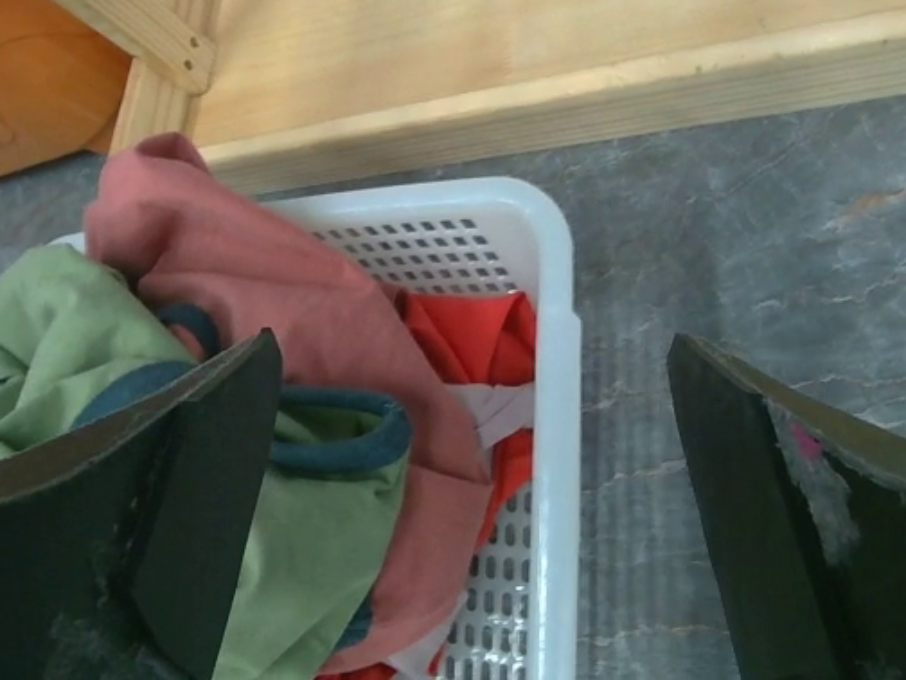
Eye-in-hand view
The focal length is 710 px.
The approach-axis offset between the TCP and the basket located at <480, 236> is 0.138 metres.
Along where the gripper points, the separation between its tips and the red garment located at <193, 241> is 0.137 metres.
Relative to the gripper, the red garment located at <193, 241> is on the left.
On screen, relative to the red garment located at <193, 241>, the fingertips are lower.
